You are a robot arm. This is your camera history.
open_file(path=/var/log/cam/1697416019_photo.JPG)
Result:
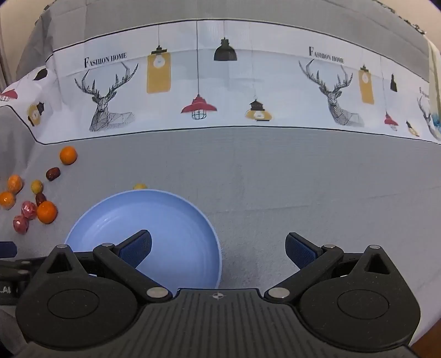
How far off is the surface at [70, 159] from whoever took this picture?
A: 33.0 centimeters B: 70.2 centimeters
A
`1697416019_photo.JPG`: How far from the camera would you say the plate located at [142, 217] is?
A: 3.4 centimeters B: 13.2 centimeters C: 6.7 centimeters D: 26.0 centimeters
D
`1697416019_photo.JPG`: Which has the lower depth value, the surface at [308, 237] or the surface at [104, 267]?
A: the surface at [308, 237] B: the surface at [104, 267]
B
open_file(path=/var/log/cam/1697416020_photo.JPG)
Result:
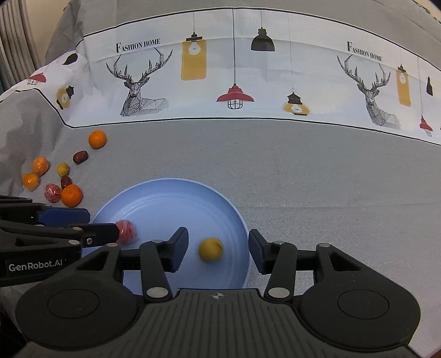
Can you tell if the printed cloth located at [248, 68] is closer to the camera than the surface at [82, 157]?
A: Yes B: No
B
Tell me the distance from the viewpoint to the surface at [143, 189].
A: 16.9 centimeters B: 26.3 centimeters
B
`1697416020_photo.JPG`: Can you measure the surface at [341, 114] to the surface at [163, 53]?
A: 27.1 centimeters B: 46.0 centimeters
B
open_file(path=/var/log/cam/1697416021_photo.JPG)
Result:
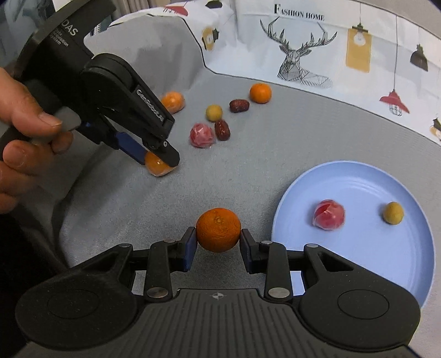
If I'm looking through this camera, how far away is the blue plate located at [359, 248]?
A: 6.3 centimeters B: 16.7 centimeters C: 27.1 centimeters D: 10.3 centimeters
B
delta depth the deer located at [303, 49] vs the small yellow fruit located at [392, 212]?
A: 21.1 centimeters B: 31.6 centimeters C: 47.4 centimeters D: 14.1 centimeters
A
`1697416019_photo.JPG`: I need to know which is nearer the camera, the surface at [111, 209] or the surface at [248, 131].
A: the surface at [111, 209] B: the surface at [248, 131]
A
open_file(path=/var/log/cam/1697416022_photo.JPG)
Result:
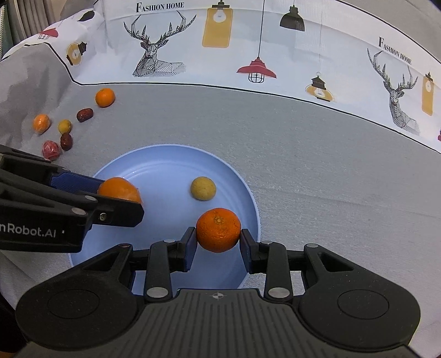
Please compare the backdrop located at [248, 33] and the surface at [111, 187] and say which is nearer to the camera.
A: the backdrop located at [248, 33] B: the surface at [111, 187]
B
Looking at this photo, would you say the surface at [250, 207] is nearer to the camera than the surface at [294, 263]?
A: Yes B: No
B
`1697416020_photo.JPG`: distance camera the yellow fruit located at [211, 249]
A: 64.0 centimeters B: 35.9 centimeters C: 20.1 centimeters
C
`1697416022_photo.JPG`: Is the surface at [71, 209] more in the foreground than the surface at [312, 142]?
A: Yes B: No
A
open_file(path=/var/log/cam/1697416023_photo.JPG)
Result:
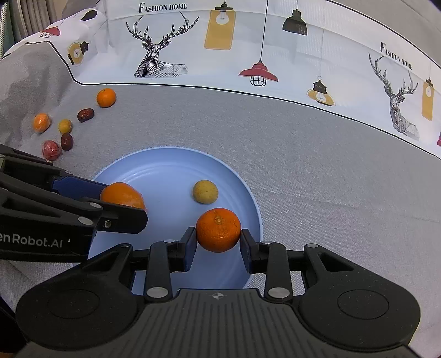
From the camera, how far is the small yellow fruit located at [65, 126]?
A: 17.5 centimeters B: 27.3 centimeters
B
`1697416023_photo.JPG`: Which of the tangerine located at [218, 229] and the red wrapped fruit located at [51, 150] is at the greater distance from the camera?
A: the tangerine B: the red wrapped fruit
B
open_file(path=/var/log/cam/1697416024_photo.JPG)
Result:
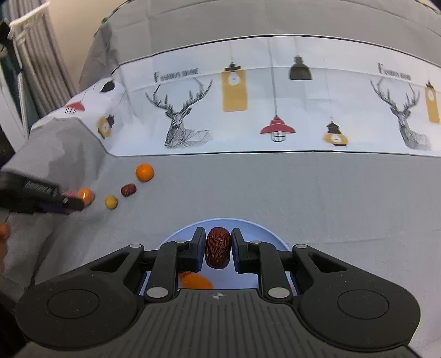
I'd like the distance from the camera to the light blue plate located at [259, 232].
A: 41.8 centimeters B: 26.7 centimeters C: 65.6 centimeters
B
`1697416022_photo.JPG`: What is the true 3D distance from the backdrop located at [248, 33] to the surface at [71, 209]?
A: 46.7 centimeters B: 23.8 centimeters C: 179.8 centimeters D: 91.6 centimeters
A
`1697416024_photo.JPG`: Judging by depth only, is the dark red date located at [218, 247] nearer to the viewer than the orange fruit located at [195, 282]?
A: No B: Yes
B
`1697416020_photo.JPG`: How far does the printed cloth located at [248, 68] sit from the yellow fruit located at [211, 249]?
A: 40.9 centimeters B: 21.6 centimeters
A
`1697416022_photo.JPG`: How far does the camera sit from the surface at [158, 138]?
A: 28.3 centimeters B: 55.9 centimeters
A
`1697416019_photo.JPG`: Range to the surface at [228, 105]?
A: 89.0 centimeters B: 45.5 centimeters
B
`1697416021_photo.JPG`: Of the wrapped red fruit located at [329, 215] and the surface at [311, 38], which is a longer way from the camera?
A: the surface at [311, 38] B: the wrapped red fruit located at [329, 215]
A
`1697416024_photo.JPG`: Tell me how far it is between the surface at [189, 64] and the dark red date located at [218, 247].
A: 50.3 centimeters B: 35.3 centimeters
A
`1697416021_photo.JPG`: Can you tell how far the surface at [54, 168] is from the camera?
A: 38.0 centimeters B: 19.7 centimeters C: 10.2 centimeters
B
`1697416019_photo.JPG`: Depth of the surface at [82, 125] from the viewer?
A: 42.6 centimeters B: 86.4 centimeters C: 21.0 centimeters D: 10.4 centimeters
A
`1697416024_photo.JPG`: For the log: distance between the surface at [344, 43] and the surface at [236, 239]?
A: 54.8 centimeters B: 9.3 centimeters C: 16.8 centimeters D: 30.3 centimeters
A
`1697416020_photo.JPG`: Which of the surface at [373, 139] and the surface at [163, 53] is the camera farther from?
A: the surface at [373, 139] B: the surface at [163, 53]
B
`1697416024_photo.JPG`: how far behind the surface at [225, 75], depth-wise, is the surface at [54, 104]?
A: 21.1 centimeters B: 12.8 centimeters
A
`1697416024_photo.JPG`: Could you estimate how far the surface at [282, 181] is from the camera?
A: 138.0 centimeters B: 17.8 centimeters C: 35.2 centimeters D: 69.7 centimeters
C
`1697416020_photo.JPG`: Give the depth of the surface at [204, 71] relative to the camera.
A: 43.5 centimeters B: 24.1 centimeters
A
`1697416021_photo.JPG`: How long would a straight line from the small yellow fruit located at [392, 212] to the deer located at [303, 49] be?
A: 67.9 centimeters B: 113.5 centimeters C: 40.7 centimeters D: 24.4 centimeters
C
